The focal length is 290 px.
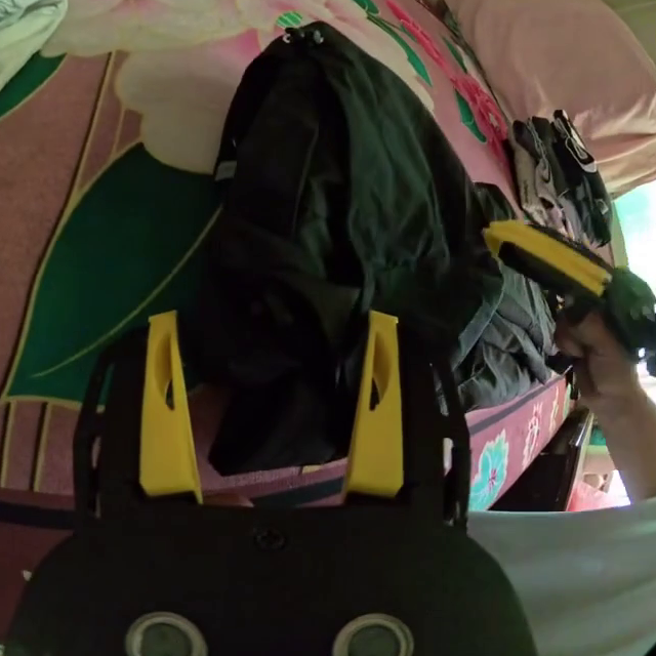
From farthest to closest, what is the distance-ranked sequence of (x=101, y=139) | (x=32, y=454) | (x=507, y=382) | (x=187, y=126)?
1. (x=507, y=382)
2. (x=187, y=126)
3. (x=101, y=139)
4. (x=32, y=454)

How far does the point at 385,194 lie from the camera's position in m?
0.165

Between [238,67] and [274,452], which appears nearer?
[274,452]

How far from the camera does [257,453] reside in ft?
0.455

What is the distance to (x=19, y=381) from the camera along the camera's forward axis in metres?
0.099

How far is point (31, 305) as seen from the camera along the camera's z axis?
4.16 inches

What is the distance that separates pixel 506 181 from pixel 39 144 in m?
0.902

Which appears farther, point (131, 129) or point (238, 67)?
point (238, 67)

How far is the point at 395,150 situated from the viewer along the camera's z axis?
0.167m

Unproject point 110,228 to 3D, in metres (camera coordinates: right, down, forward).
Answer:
(-0.132, -0.062, 0.137)

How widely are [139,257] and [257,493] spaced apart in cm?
17.9

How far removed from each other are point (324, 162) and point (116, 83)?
194mm

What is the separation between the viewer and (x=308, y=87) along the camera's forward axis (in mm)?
131

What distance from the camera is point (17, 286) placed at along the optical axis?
0.100m

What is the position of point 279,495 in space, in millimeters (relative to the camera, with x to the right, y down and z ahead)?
(-32, 124, 192)

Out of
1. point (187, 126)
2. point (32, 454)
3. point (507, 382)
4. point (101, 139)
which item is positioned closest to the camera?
point (32, 454)

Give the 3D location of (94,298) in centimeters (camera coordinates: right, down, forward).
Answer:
(-13.4, -1.6, 13.1)

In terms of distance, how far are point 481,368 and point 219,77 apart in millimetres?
383

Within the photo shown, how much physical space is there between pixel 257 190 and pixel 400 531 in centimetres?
13.9

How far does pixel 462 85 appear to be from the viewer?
629mm

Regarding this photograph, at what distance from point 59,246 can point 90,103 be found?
12.3 cm

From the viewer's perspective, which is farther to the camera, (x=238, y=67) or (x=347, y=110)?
(x=238, y=67)

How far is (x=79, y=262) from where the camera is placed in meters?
0.125
